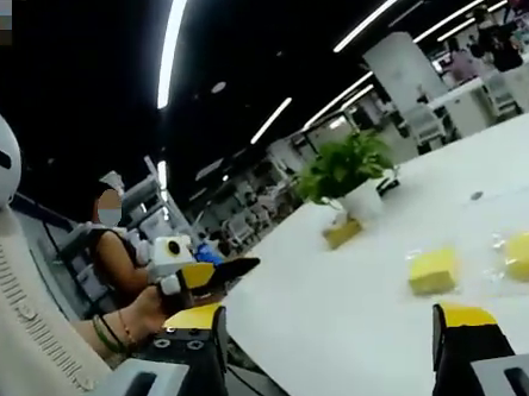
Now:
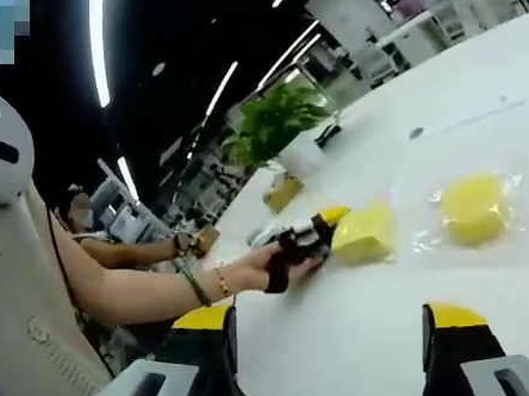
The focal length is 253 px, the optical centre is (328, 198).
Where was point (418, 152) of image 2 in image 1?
[479, 212]
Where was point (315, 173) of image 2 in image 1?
[374, 218]
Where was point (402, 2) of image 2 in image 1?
[454, 65]
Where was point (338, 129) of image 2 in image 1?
[397, 183]
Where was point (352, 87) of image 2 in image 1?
[396, 144]
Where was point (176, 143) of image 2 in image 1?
[217, 162]
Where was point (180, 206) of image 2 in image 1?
[205, 225]
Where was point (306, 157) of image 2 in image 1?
[367, 203]
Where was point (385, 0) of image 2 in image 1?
[437, 61]
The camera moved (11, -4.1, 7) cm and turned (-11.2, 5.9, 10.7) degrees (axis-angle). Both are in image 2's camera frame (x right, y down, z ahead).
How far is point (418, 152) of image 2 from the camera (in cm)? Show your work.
Match in image 1: (479, 212)
Lens distortion: too large to triangulate
Depth ~ 46.2 cm
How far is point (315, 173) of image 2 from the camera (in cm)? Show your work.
Match in image 1: (374, 218)
Lens distortion: small
Without the rotation = (374, 218) rotated by (11.2, -5.9, -10.7) degrees = (346, 162)
Parallax in x = 346 - 315 = 31 px
Pixels from centre = 346 - 328 = 18 px
Depth = (focal length * move right - pixels from centre * move ahead) / parallax = (253 * 11 - 18 * 7) / 31 = (2783 - 126) / 31 = 2657 / 31 = 85.7 cm
